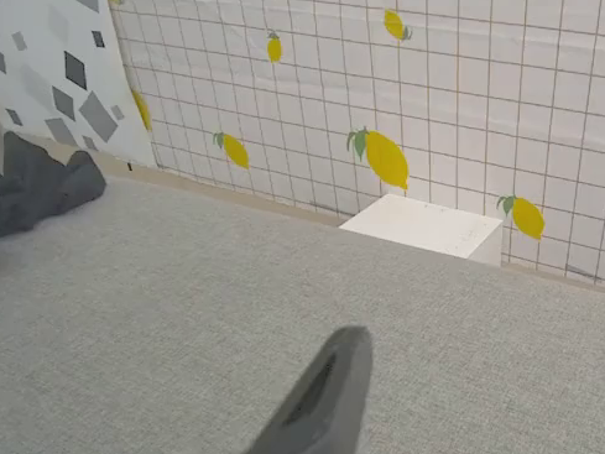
Is the point at 157,342 out past 90 cm from the camera?
a. Yes b. No

b

Measure how far the point at 88,31 and the point at 22,244 are from each other.
a. 151 cm b. 97 cm

b

Determine the distance from the point at 92,202 to the point at 244,26.
a. 63 cm b. 29 cm

a

Report the depth value at the point at 229,246.
a. 48 cm b. 23 cm

a

What's the camera's distance to the point at 88,31?
a. 138 cm b. 71 cm

a

camera to the point at 22,244 distance pls
a. 110 cm b. 52 cm c. 234 cm d. 496 cm

b

